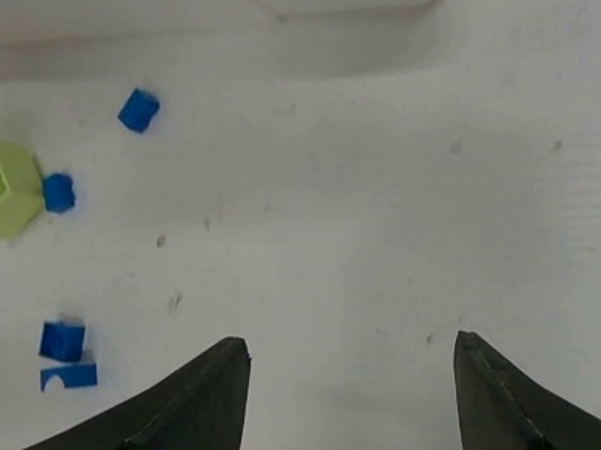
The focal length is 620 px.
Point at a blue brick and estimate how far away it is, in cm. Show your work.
Pixel: (142, 105)
Opposite edges: (128, 128), (150, 94)
Size in pixels = sqrt((150 - 128)^2 + (128 - 94)^2) = 40 px
True size: about 1.7 cm
Depth = focal length * true size / size in pixels = 620 * 1.7 / 40 = 26.4 cm
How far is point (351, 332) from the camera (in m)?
0.215
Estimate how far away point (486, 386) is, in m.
0.107
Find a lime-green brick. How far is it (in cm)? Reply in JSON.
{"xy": [0, 190], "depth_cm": 27.5}
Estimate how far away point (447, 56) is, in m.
0.209
